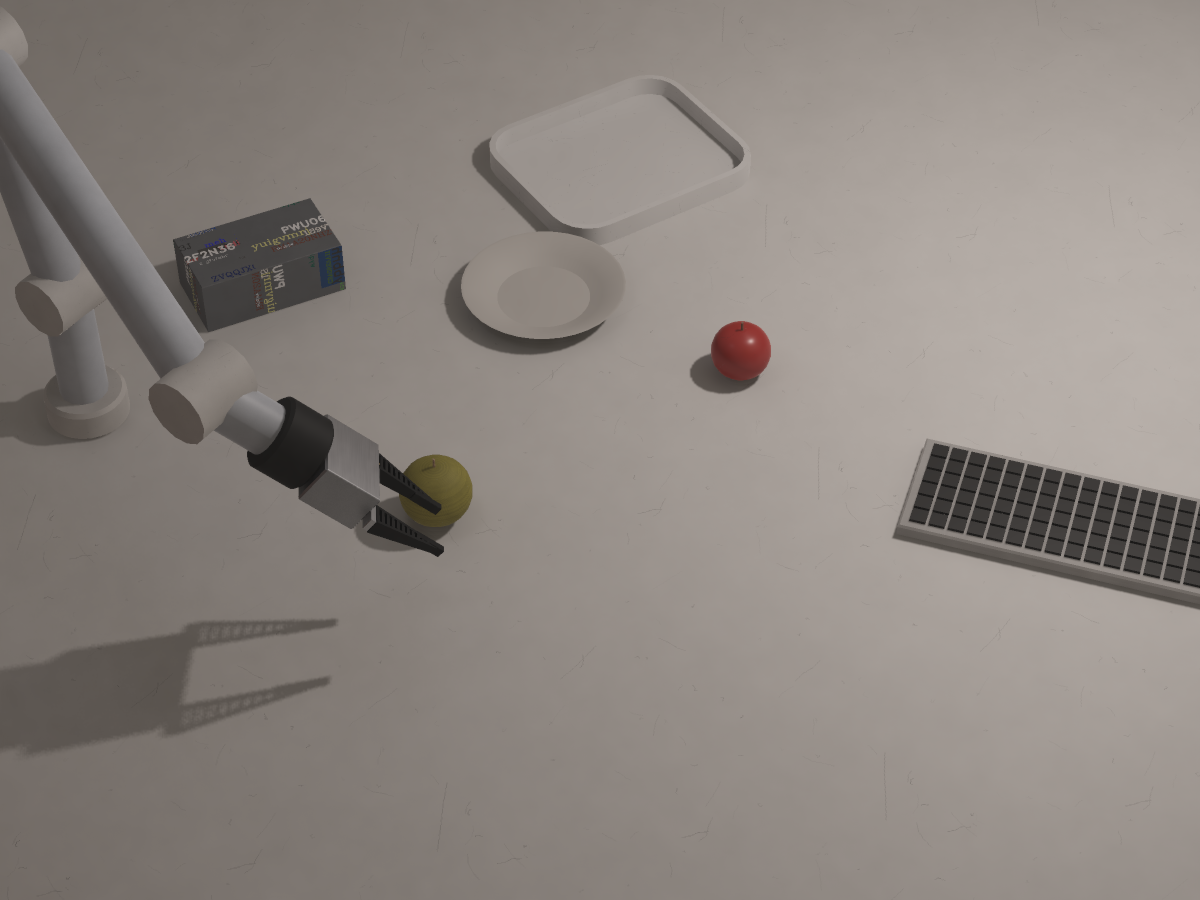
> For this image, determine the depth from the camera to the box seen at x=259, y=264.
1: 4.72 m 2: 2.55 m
2
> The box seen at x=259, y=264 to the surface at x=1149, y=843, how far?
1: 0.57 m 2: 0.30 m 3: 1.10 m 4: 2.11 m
3
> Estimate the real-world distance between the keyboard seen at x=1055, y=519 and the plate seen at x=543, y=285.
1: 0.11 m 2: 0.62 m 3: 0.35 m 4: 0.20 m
2
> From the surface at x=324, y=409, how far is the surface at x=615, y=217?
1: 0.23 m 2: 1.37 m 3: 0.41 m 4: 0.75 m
3
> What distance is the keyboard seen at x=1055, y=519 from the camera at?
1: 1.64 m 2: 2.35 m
2
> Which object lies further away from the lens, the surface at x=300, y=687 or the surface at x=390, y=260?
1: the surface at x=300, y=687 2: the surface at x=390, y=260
2
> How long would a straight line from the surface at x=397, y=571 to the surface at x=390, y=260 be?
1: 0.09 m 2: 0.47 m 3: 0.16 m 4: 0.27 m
2
